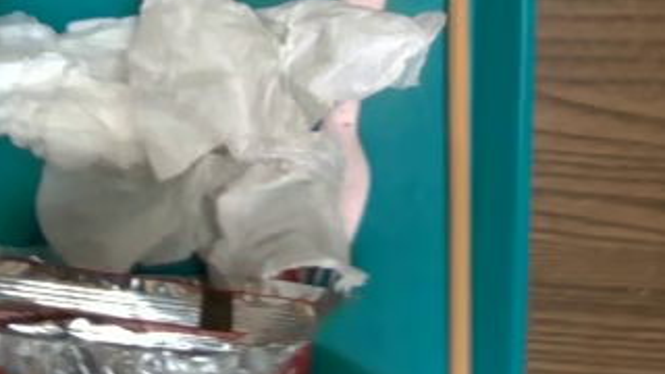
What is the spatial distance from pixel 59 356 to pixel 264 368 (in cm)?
6.2

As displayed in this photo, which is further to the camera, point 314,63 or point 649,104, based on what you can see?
point 649,104

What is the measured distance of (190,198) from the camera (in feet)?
0.712

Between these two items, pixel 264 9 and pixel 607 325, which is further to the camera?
pixel 607 325

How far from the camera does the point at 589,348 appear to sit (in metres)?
0.263

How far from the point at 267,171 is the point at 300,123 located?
1.8 centimetres

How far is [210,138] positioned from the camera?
20.1 cm

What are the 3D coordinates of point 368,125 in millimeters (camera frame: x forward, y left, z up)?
(237, -12, 21)

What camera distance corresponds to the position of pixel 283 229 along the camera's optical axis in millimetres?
206

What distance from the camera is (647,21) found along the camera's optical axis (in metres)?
0.251

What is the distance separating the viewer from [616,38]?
0.250 meters

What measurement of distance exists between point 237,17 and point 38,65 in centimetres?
6.2

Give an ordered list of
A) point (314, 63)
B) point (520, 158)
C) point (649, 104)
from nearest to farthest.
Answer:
1. point (314, 63)
2. point (520, 158)
3. point (649, 104)

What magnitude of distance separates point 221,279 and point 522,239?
0.105 m

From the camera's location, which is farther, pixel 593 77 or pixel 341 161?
pixel 593 77

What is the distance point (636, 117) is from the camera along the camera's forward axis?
0.255 m

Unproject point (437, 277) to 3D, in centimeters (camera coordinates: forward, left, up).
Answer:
(24.8, -3.8, -3.3)

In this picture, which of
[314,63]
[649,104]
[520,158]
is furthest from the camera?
[649,104]

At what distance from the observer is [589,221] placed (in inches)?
10.12

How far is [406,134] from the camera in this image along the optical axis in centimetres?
23.9

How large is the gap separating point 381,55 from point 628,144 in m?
0.116

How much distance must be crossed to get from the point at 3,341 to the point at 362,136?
0.130 m

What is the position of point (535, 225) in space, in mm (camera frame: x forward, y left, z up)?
(254, -75, -14)
